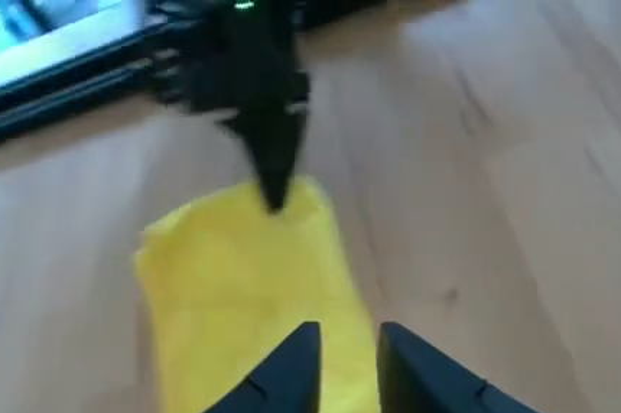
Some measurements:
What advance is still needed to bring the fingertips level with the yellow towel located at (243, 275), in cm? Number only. 23.7
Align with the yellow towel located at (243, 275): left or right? left
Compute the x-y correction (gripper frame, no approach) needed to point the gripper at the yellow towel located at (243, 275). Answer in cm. 6.2 left / 7.4 down
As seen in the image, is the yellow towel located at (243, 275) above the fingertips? yes
